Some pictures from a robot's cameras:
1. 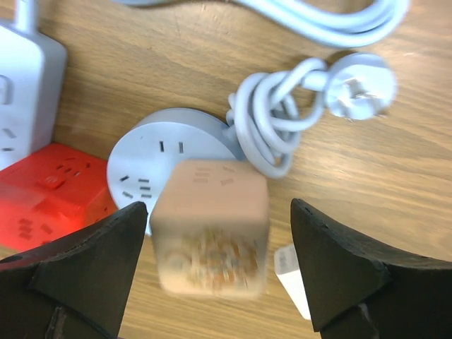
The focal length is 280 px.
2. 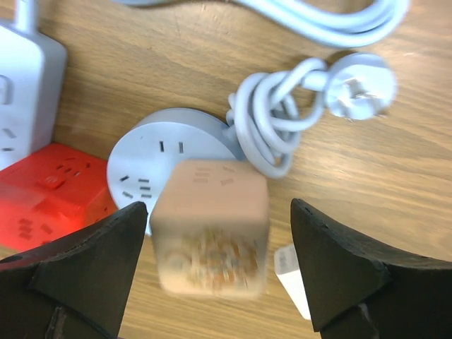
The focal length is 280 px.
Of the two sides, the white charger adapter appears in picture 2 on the left.
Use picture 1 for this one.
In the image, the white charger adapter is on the left.
